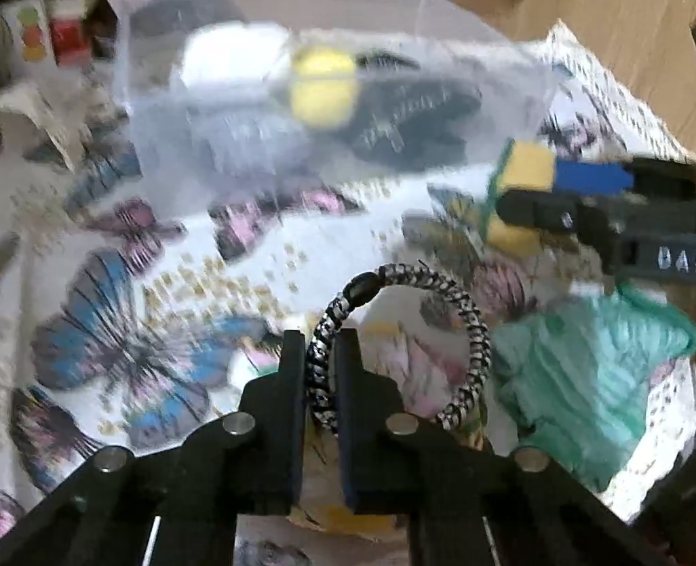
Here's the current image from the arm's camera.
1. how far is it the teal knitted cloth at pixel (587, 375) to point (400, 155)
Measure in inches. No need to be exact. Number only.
6
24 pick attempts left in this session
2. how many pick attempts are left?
24 pick attempts
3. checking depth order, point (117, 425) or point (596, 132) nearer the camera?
point (117, 425)
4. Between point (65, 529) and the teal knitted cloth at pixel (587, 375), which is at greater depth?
teal knitted cloth at pixel (587, 375)
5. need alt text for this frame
A black gripper holds a black and white braided loop over a butterfly-print tablecloth.
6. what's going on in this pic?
A gripper is holding a braided loop above a butterfly-patterned cloth, with a clear bin behind it and another black gripper with a yellow and green sponge at the right.
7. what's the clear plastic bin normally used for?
It's normally used for storing or carrying small items.
